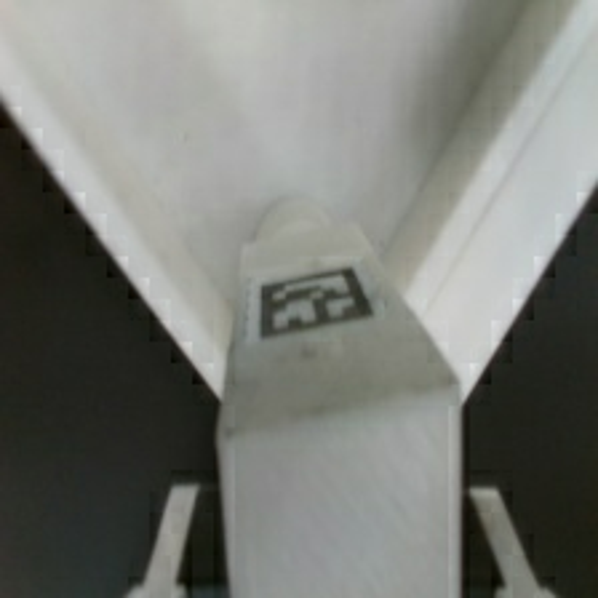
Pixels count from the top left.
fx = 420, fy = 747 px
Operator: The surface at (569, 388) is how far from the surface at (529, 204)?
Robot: It's about 6.7 centimeters.
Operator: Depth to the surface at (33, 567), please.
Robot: 15.4 centimeters or so.
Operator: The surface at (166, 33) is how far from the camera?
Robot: About 12.8 centimeters.
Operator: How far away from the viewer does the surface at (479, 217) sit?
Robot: It's roughly 12.0 centimeters from the lens.
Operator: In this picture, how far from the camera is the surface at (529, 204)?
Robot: That's 12.0 centimeters.
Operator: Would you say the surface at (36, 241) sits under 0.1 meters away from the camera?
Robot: Nope
